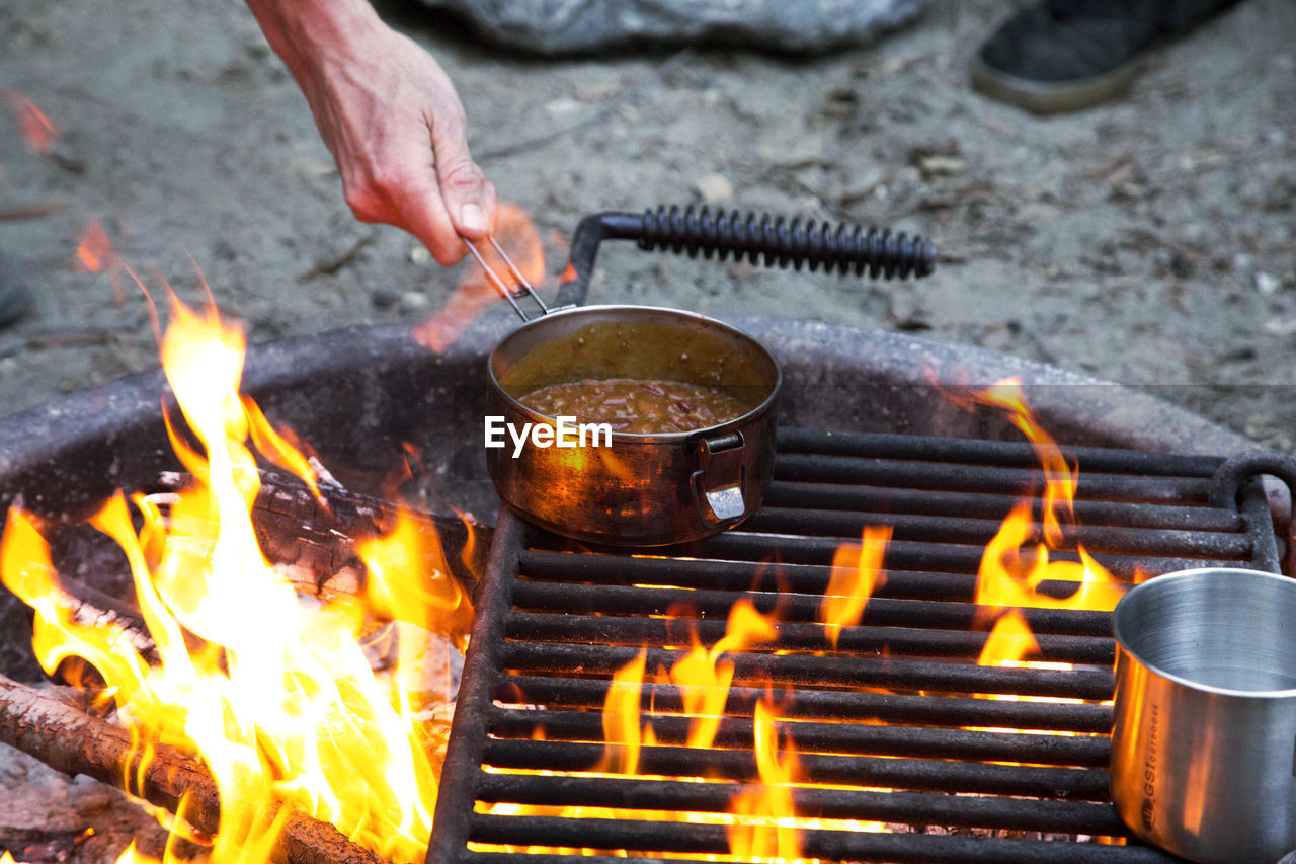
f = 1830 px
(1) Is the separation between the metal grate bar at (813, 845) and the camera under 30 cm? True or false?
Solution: False.
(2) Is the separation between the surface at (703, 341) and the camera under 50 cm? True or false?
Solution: False.
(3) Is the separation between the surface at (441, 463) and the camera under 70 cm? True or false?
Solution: False.
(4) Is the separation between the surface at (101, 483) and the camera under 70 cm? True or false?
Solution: False.
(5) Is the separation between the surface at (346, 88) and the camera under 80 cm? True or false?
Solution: False.
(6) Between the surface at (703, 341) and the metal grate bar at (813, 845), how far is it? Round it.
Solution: Around 30 cm.
